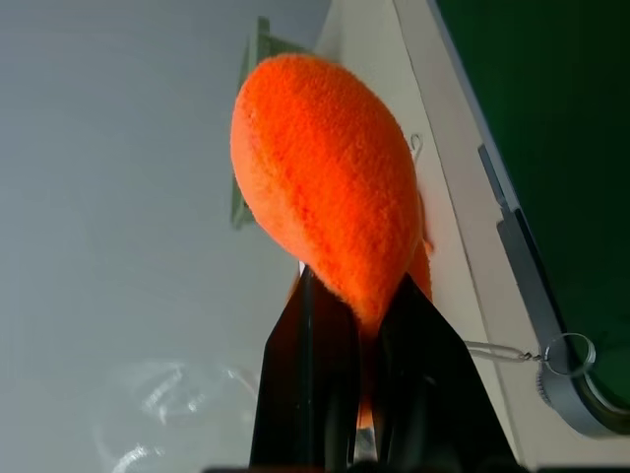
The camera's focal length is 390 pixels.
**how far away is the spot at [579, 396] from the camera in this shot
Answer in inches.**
5.5 in

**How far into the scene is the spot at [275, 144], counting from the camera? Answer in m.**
0.069 m

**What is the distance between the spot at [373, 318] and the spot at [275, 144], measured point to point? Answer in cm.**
3.5 cm

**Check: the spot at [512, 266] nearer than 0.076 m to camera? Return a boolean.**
false

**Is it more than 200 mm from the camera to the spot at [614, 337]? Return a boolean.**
false

